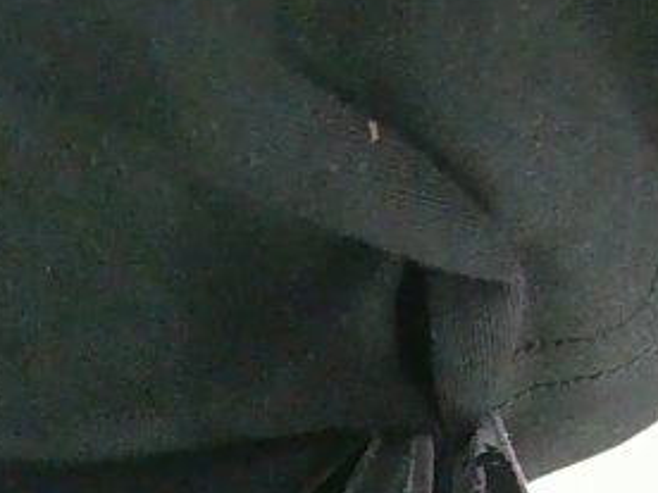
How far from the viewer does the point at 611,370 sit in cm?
15.3

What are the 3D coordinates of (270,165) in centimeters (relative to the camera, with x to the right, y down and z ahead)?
(-0.6, -0.9, 12.3)

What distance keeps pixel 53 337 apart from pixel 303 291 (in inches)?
1.25

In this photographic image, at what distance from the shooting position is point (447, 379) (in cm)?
13.9

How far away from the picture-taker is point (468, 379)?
0.138 m

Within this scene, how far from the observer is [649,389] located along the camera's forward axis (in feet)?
0.516

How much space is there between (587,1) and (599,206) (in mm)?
28

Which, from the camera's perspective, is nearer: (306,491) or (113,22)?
(113,22)

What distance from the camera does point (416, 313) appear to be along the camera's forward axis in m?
0.139

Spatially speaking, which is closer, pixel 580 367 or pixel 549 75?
pixel 549 75

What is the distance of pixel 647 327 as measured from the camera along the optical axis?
5.92 inches

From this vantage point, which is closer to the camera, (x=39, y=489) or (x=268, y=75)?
(x=268, y=75)

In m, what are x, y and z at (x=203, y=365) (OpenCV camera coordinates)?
(-0.016, 0.016, 0.138)

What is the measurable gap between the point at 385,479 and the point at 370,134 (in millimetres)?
41

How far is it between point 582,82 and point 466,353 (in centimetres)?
3.9

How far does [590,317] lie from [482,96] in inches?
1.58

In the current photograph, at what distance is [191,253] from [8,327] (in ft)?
0.079

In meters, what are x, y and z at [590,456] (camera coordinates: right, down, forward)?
(0.043, 0.034, 0.163)

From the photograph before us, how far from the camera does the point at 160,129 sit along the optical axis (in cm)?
12.0

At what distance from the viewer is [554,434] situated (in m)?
0.157

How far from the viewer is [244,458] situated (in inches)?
5.74
